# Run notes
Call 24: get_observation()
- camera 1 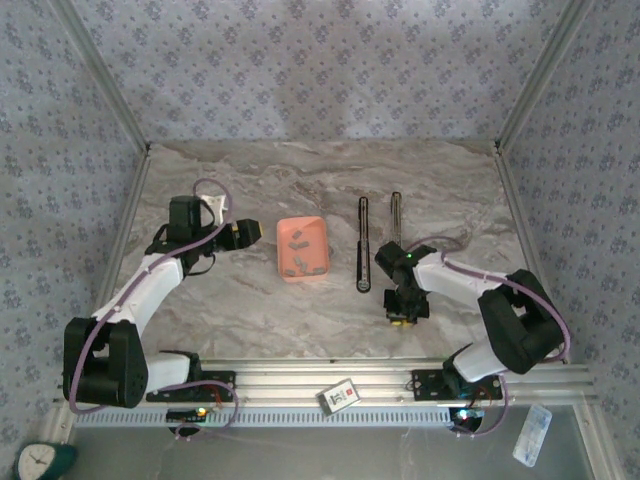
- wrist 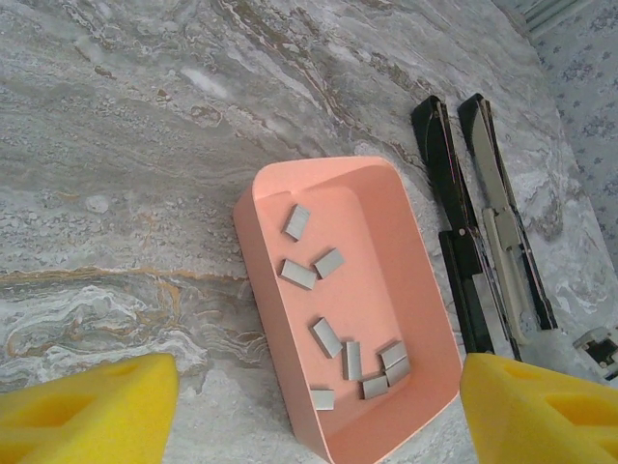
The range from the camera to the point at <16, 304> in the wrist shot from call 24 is 173 millimeters.
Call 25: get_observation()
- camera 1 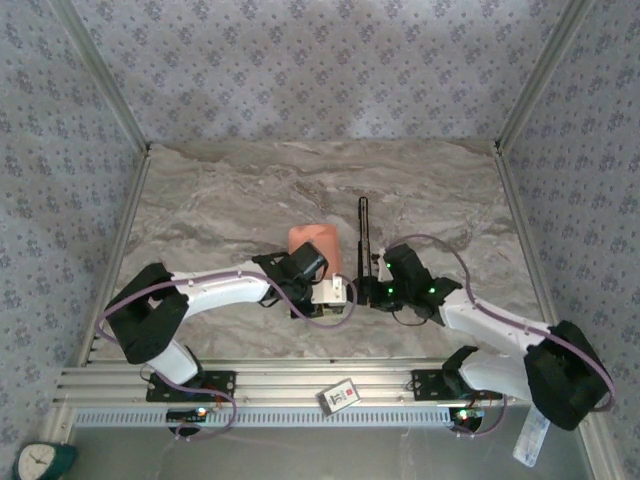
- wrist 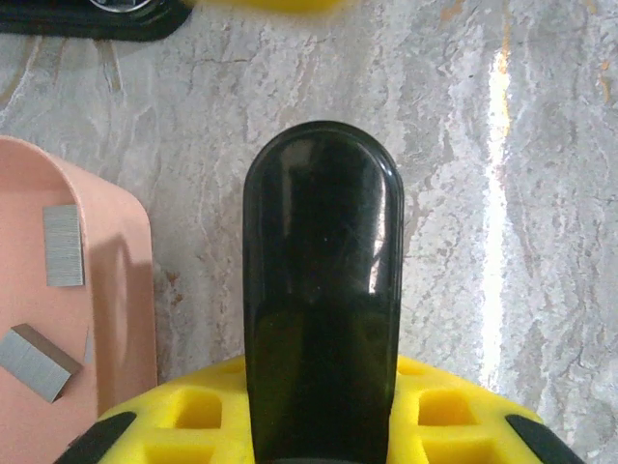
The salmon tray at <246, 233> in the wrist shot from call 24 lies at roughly 229 millimeters from the camera.
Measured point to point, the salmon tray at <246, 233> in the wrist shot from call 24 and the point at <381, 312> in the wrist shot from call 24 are 133 millimeters apart.
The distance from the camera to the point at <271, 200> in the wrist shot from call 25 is 61 millimeters.
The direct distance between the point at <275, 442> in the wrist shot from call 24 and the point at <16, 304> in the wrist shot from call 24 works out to 156 millimeters.
